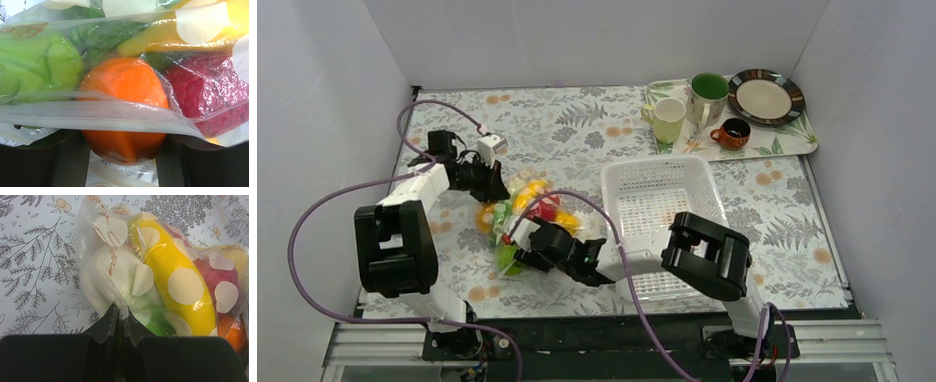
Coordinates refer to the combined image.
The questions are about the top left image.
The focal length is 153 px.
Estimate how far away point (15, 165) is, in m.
0.040
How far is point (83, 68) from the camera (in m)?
0.106
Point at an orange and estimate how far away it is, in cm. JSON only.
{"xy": [124, 89], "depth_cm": 9.0}
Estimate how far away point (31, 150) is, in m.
0.043
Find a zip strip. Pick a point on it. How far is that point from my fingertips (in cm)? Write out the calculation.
Where the fingertips would meet: pixel (123, 114), depth: about 14.9 cm
Zip strip: pixel (97, 114), depth: about 8.7 cm
Ahead = object depth - fingertip depth = 8.7 - 14.9 = -6.2 cm
Right of the fingertips: about -1.4 cm
Down from the fingertips: about -0.8 cm
Total distance = sqrt(ahead^2 + right^2 + down^2) = sqrt((-6.2)^2 + (-1.4)^2 + (-0.8)^2) = 6.4 cm
